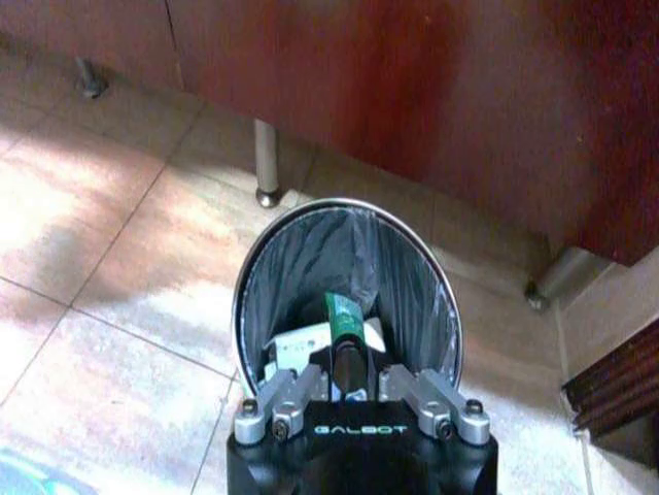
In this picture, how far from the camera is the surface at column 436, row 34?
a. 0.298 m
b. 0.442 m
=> b.
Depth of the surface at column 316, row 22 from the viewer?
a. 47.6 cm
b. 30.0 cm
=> a.
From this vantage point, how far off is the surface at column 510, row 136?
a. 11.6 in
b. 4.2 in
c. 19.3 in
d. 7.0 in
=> c.
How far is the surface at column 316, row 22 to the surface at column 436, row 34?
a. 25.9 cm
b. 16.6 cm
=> b.
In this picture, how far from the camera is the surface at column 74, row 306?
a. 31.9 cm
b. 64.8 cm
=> b.
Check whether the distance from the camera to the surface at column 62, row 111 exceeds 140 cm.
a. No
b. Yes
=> a.
